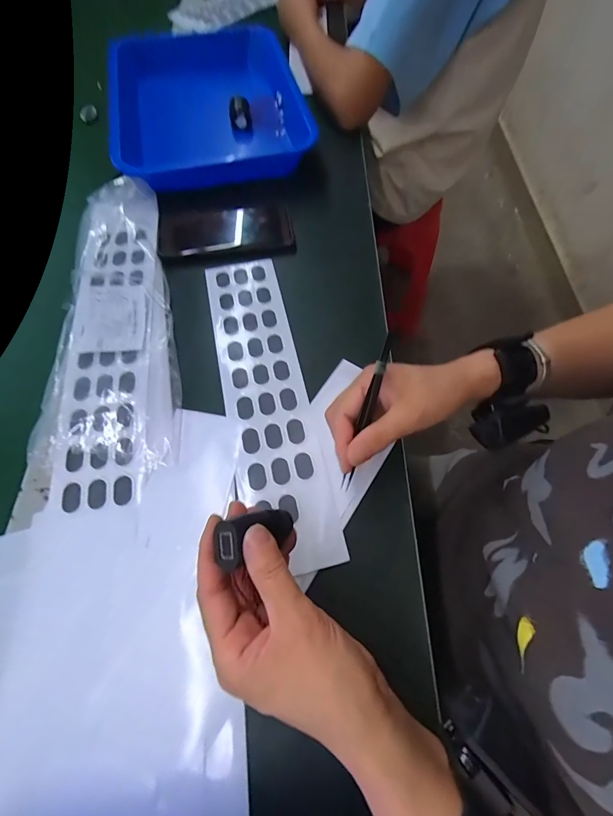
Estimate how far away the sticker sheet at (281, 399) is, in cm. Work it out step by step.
Edges: (226, 265), (306, 575)
True size: about 31.7 cm
Size in the image = sqrt((306 - 226)^2 + (575 - 265)^2) = 320 px
Focal length: about 360 px
Distance from the camera = focal length * true size / size in the image = 360 * 31.7 / 320 = 35.7 cm
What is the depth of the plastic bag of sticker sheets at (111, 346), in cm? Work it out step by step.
Edges: (147, 185), (70, 512)
True size: about 35.8 cm
Size in the image = sqrt((147 - 70)^2 + (512 - 185)^2) = 336 px
Distance from the camera = focal length * true size / size in the image = 360 * 35.8 / 336 = 38.4 cm
